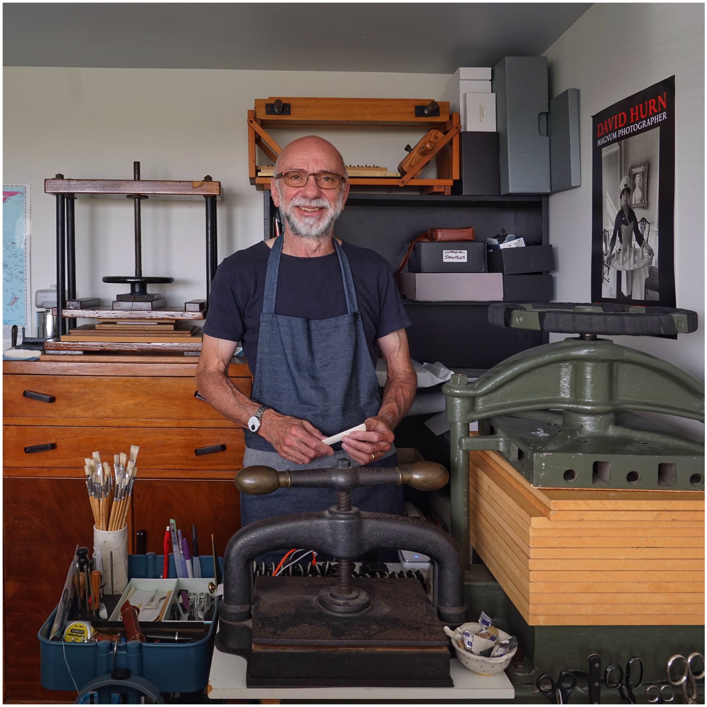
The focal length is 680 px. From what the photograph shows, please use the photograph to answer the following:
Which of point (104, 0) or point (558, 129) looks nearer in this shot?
point (104, 0)

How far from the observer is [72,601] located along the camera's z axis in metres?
1.55

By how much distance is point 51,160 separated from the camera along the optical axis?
3.47m

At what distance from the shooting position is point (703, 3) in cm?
191

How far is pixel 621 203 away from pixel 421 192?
47.4 inches

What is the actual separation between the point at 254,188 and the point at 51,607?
7.08ft

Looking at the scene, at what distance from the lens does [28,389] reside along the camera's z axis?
9.52 feet

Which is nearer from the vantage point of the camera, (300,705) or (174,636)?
(300,705)

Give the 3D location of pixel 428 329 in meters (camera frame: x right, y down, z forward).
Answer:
(0.39, -0.12, 3.50)

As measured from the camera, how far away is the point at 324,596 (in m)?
1.19

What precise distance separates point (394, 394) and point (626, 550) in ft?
3.44

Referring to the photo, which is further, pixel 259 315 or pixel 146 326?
pixel 146 326

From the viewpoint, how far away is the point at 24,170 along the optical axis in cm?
346

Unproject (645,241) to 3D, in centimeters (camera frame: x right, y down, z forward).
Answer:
(97, -37, 226)

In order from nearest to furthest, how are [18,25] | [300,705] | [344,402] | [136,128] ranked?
[300,705], [344,402], [18,25], [136,128]

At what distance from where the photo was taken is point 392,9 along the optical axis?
2.68m

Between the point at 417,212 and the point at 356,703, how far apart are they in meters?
2.76

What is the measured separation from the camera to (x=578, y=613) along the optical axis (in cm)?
114

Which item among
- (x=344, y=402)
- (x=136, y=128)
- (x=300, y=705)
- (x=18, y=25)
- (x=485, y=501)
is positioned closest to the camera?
(x=300, y=705)

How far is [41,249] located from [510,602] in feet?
10.1

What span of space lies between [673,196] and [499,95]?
131cm

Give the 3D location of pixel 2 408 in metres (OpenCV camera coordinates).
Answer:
(-1.44, 0.22, 2.79)

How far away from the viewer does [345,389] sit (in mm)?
2051
